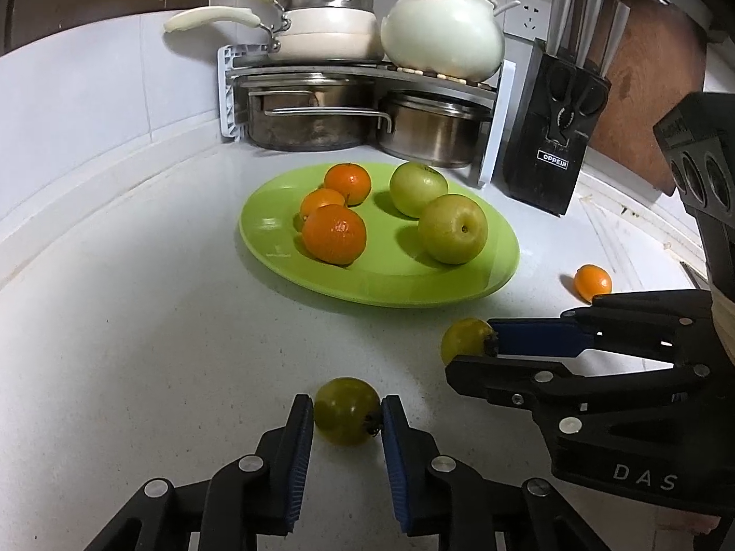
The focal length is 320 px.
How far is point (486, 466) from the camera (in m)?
0.125
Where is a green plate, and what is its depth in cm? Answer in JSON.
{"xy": [382, 288], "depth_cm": 17.8}
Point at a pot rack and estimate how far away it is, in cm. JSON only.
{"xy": [350, 72], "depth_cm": 29.4}
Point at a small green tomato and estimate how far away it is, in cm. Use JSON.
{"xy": [345, 410], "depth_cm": 11.5}
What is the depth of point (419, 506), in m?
0.068
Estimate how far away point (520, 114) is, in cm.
31.1
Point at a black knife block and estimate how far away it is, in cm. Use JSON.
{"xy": [554, 148], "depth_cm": 27.9}
